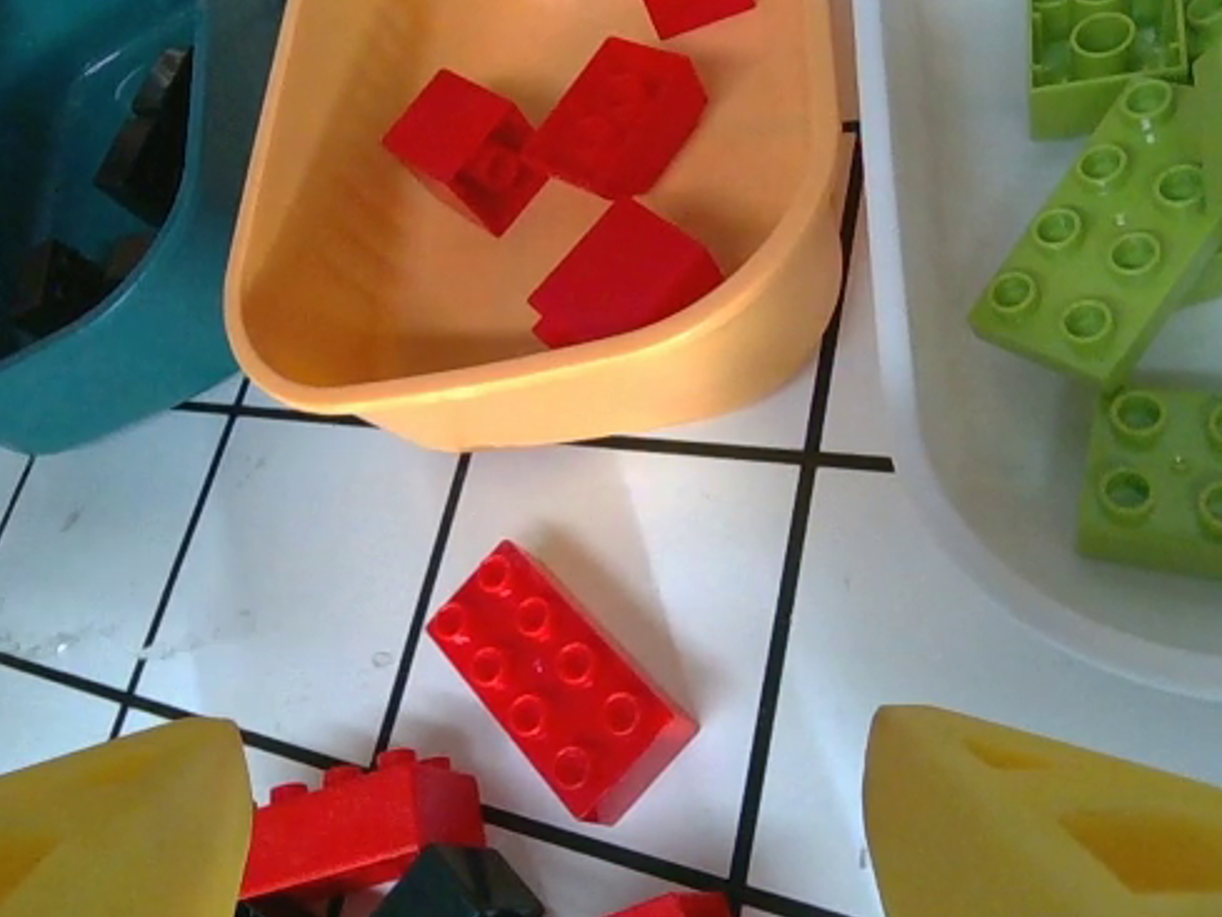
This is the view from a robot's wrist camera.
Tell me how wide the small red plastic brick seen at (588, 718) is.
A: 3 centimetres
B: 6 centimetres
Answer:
A
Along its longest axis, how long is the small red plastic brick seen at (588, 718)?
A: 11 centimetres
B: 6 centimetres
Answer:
B
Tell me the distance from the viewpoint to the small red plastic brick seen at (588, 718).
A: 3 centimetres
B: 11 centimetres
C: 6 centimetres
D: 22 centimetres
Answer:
D
